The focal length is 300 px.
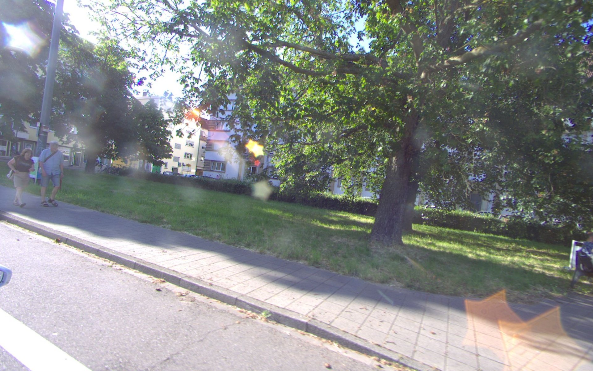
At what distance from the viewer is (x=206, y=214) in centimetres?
1091

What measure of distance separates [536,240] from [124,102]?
29.7 m

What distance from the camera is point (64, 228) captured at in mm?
6435

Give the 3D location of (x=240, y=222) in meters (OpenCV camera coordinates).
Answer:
(-1.82, 0.87, 9.66)

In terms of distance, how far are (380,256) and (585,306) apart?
3.60 meters

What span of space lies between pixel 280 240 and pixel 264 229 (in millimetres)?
1515

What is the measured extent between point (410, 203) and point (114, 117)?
2273cm

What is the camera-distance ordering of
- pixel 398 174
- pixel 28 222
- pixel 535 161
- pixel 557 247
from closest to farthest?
pixel 28 222
pixel 398 174
pixel 535 161
pixel 557 247

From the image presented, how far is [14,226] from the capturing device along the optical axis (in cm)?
656

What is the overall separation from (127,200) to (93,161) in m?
19.1

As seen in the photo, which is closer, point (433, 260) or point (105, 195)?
point (433, 260)

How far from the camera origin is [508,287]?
5732 millimetres

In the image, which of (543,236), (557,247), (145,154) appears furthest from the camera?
(145,154)

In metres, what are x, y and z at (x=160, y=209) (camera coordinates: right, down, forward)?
(-4.47, 0.50, 9.91)

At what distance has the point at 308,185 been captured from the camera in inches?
691

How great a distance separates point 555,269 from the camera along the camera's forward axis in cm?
865

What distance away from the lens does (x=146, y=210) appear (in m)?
9.72

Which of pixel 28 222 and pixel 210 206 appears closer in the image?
pixel 28 222

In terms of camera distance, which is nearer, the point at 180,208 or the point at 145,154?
the point at 180,208

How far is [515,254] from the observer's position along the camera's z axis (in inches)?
445

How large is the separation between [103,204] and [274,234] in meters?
5.74

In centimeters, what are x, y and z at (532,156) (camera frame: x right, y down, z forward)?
(772, -119, 1002)

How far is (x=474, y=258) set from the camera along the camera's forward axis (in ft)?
28.8
